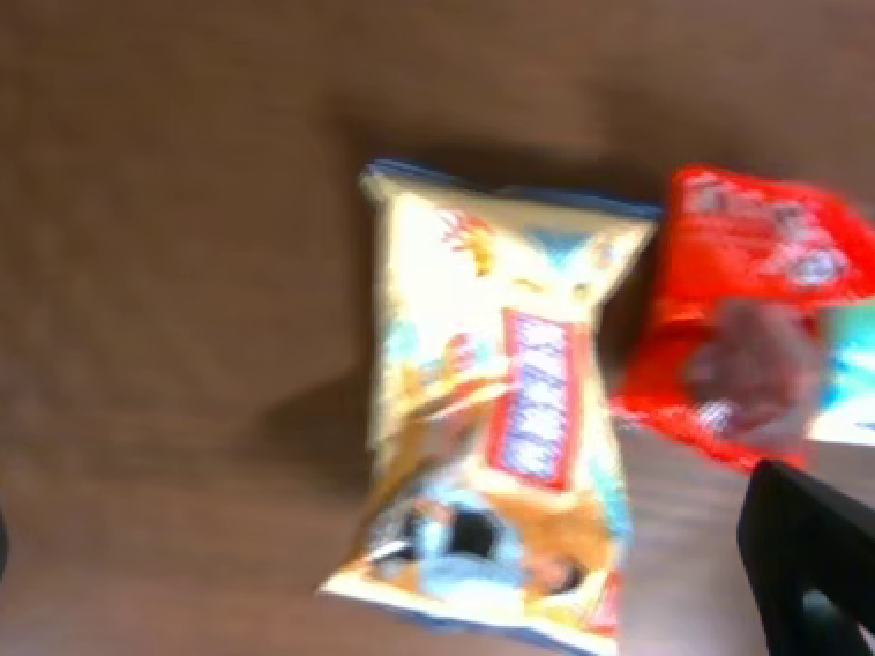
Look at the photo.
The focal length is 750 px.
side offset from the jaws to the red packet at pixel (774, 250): Right: 0.178 m
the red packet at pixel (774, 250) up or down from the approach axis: Down
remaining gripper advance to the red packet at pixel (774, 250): 0.230 m
